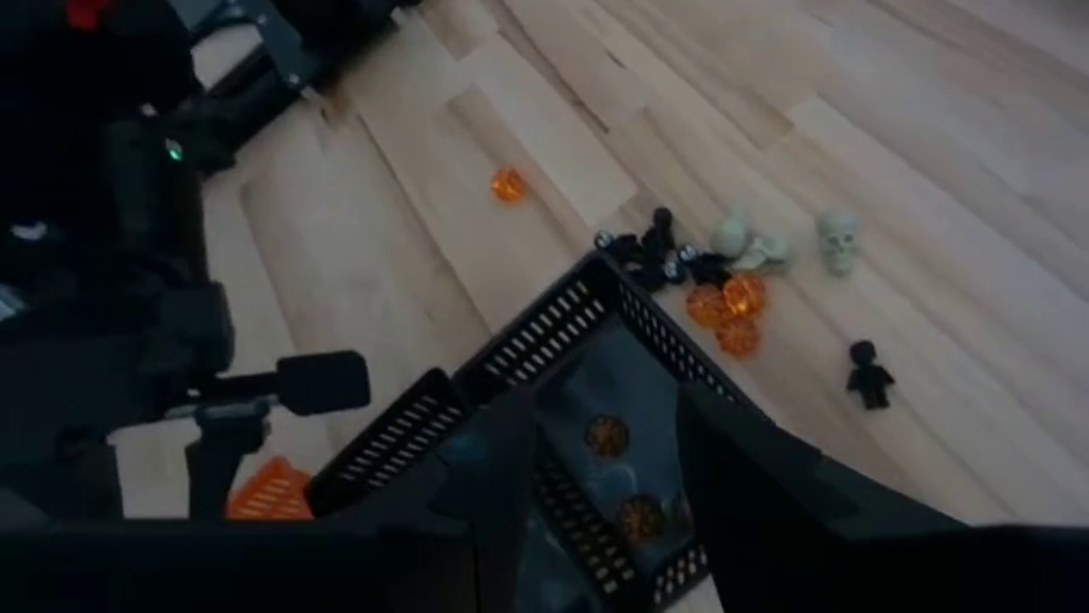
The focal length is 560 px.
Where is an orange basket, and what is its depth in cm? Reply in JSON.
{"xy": [269, 499], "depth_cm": 34.1}
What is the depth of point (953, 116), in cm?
31.2
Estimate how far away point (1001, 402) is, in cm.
26.2
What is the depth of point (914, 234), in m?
0.299
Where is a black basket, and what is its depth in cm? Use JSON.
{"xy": [596, 300], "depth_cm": 32.7}
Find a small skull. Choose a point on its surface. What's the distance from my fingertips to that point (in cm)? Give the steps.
Where the fingertips would meet: pixel (602, 405), depth ≈ 10.9 cm
Small skull: pixel (838, 223), depth ≈ 29.9 cm
Forward = object depth - fingertip depth = 29.9 - 10.9 = 19.0 cm
Right of the fingertips ≈ 14.6 cm
Down from the fingertips ≈ -6.5 cm
Straight-line distance = √(forward² + right² + down²) = √(19.0² + 14.6² + (-6.5)²) = 24.8 cm
